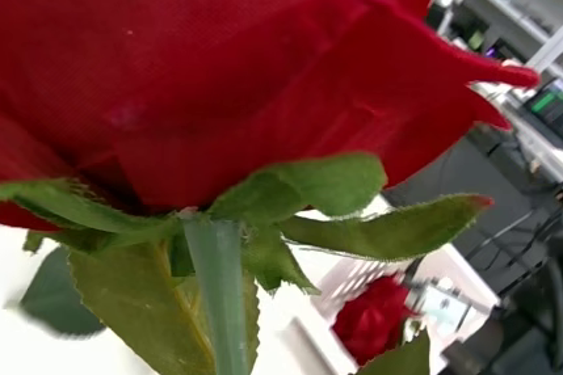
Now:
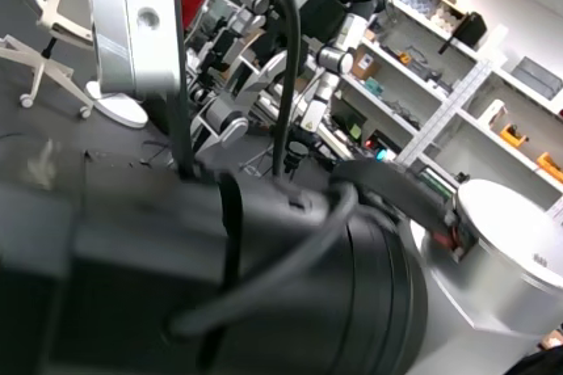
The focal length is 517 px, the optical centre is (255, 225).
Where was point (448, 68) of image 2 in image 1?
out of view
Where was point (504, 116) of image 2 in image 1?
out of view
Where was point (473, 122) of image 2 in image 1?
out of view
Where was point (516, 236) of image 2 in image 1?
out of view
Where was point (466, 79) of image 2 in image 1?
out of view
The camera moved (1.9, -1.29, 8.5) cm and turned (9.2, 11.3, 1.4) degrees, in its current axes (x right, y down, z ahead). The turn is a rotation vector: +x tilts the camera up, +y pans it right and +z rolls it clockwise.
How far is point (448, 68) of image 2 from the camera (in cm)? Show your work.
In image 1: out of view, so can't triangulate
Depth by eye ≈ 536.5 cm
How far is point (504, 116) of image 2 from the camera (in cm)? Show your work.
In image 1: out of view, so can't triangulate
Depth by eye ≈ 529.3 cm
